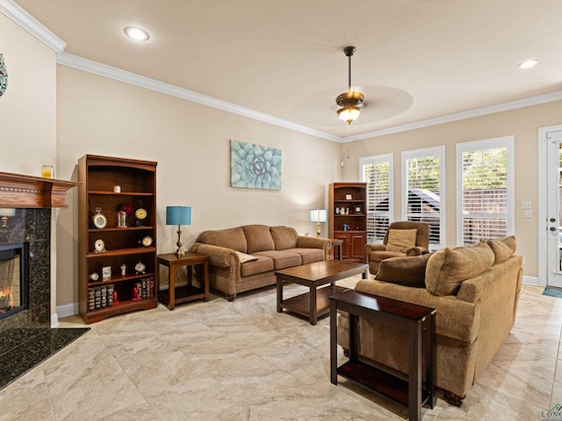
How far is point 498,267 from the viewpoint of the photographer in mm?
2348

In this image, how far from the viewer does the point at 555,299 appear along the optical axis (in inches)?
161

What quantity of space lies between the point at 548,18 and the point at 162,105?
4.34 meters

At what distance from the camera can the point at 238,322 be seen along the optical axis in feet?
10.4

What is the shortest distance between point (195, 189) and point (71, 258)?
5.97ft

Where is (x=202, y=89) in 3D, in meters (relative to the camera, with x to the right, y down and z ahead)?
(-1.15, -1.78, 4.25)

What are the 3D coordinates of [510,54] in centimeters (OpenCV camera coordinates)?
(258, -176, 339)

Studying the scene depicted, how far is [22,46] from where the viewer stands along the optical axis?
2.64m

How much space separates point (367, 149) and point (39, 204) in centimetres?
606

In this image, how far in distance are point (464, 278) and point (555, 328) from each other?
213cm

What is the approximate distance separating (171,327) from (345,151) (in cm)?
566

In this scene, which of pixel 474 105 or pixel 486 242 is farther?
pixel 474 105

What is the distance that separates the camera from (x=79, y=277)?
333 cm

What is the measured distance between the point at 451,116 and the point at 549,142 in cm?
147

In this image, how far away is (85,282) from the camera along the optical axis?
3.06 metres

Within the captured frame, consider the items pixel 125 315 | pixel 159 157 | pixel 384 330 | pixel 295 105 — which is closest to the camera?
pixel 384 330

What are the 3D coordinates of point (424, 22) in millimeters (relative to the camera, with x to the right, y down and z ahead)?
(1336, -1767, 2786)

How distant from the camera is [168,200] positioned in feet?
13.5

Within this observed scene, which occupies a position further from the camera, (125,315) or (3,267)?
(125,315)

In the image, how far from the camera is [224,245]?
4447 mm

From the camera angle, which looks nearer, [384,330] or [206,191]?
[384,330]

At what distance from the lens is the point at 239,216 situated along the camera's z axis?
200 inches

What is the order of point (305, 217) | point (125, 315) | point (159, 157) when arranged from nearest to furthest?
1. point (125, 315)
2. point (159, 157)
3. point (305, 217)
